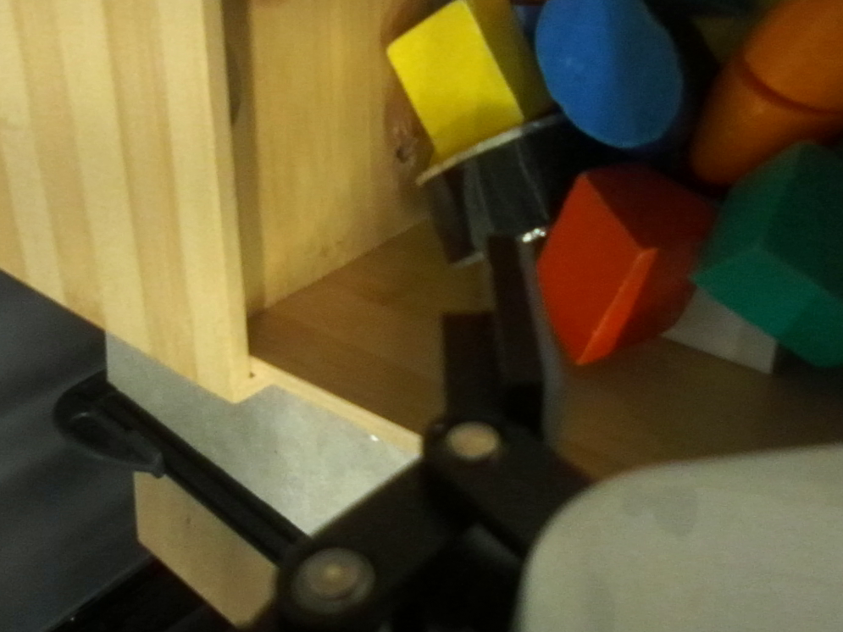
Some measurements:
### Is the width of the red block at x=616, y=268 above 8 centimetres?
No.

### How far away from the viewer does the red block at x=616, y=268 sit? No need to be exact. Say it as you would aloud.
Twenty-two centimetres.

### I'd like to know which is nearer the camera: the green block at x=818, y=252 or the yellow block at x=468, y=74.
The green block.

